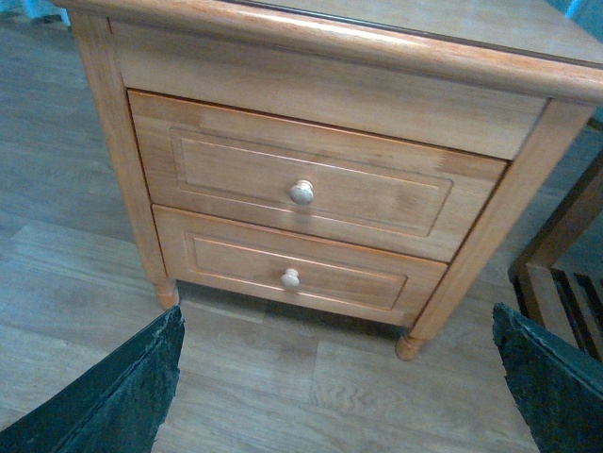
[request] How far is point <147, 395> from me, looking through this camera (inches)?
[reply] About 3.2 inches.
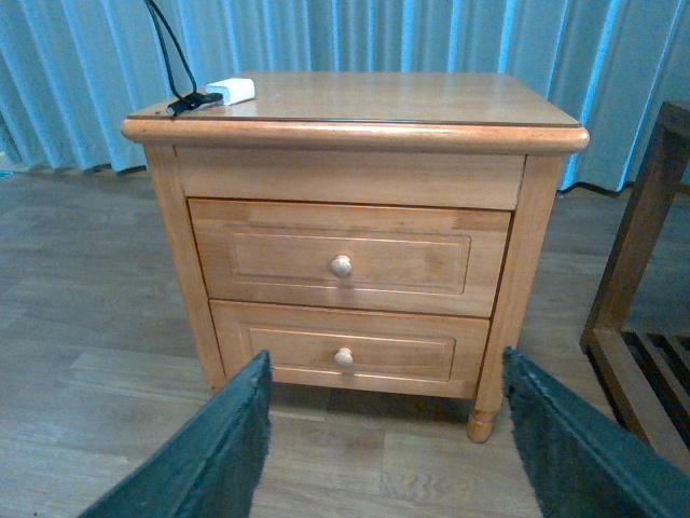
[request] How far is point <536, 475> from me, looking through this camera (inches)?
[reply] About 3.4 inches.
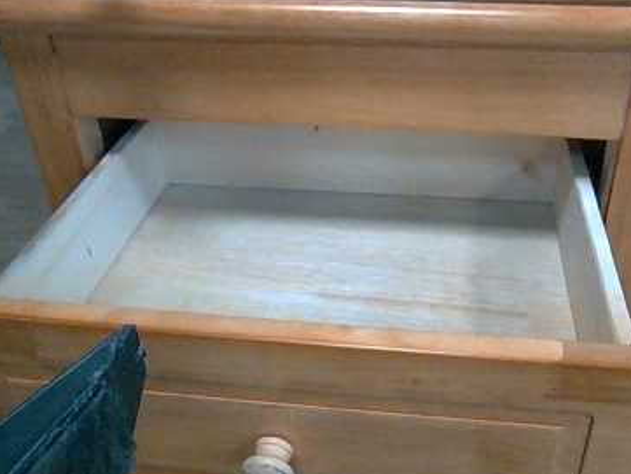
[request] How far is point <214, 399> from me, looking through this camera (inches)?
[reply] About 13.4 inches.
